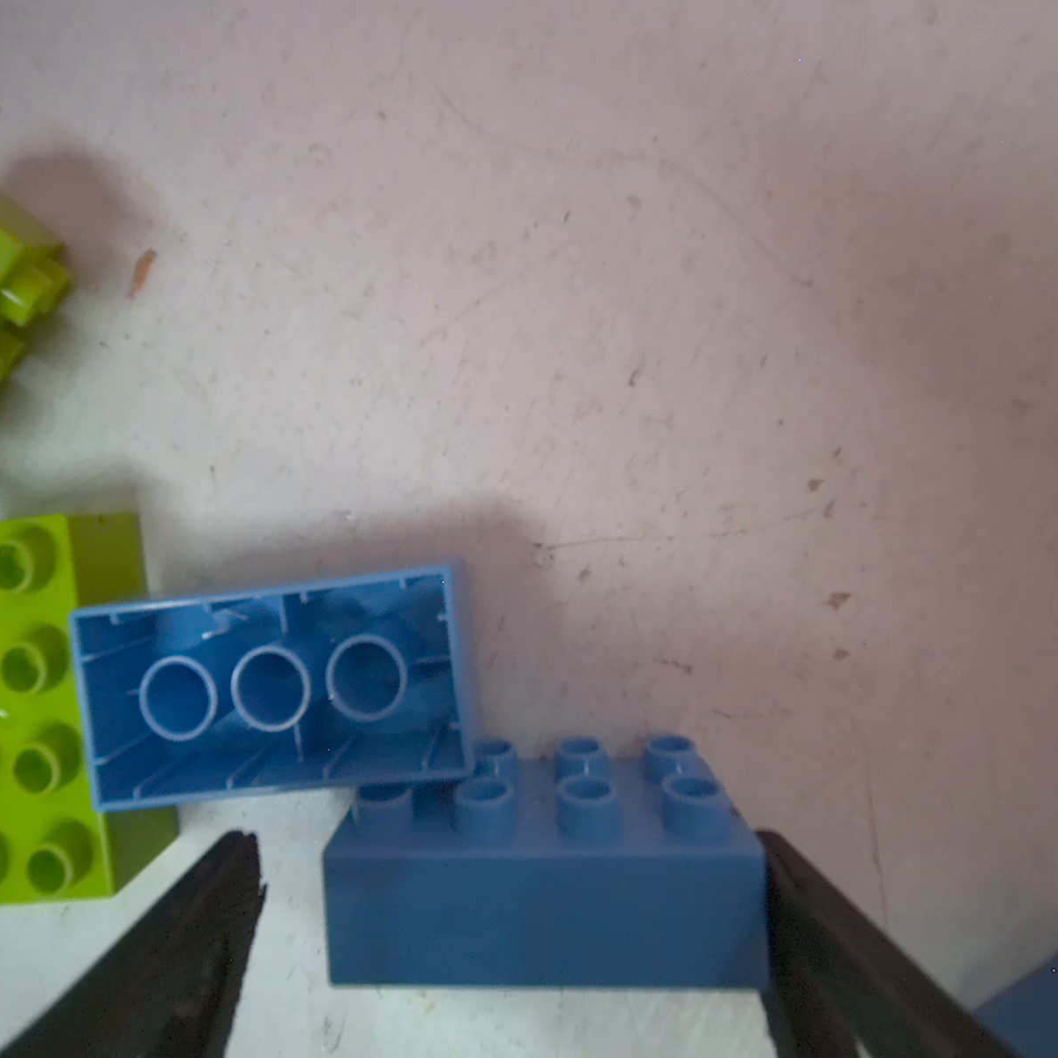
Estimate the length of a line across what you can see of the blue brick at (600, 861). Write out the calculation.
True size: about 6.3 cm
Opposite edges: (324, 861), (764, 861)
Size in pixels = 764 - 324 = 440 px
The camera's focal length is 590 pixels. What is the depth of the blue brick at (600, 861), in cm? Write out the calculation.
Depth = focal length * true size / size in pixels = 590 * 6.3 / 440 = 8.4 cm
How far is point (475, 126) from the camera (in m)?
0.11
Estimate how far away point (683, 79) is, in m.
0.11
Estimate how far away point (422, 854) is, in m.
0.09
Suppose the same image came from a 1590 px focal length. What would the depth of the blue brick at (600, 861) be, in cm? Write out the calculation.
Depth = focal length * true size / size in pixels = 1590 * 6.3 / 440 = 22.8 cm
